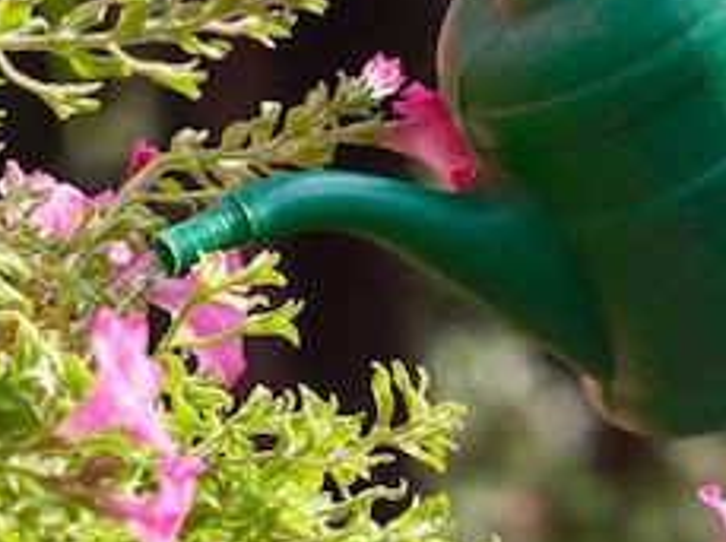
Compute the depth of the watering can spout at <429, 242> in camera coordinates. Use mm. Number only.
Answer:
1293
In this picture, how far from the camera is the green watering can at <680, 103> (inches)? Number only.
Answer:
50.6
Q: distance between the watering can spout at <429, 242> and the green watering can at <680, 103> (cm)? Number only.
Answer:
8.3
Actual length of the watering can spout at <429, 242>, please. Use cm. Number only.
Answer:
12.4
